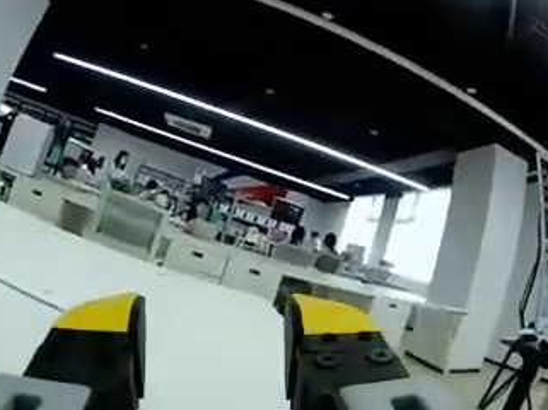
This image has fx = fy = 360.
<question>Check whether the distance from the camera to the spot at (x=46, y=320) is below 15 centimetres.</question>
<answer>no</answer>
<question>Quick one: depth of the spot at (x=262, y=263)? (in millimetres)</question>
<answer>2559 millimetres</answer>
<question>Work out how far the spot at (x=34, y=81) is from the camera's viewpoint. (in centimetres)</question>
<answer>393.5 centimetres</answer>
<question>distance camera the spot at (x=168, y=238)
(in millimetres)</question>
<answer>2320 millimetres</answer>
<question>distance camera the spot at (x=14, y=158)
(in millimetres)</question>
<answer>2101 millimetres</answer>
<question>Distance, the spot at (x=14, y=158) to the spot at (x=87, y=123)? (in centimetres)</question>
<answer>249.0 centimetres</answer>
